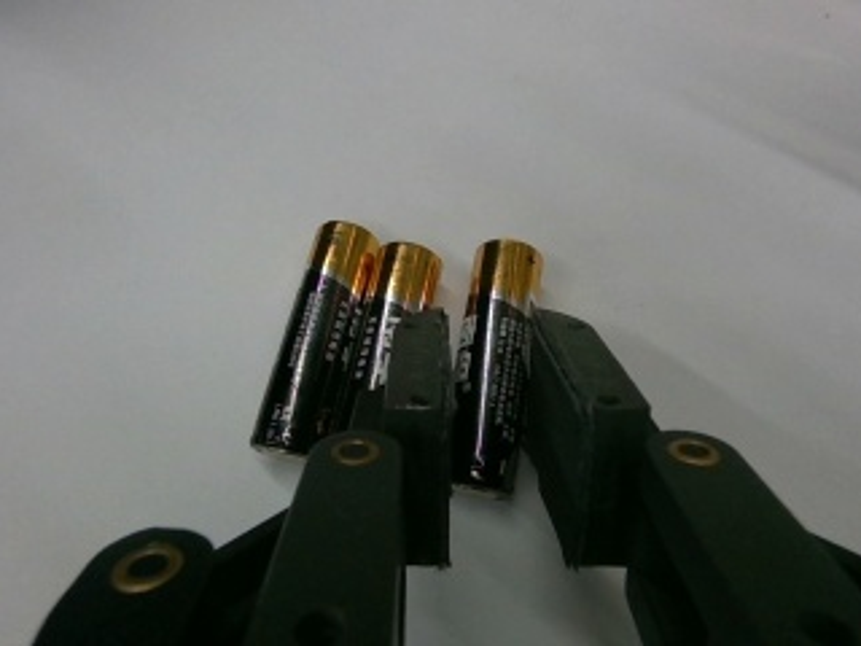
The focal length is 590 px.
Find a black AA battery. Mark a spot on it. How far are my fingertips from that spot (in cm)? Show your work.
Where the fingertips would meet: pixel (483, 356), depth ≈ 11.2 cm
Black AA battery: pixel (491, 367), depth ≈ 9.2 cm
Ahead = object depth − fingertip depth = 9.2 − 11.2 = -2.0 cm
Right of the fingertips ≈ 0.0 cm
Down from the fingertips ≈ 0.1 cm
Straight-line distance = √(ahead² + right² + down²) = √((-2.0)² + 0.0² + 0.1²) = 2.0 cm
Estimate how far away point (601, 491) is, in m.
0.07
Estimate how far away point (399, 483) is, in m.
0.06
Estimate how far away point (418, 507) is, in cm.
7.5
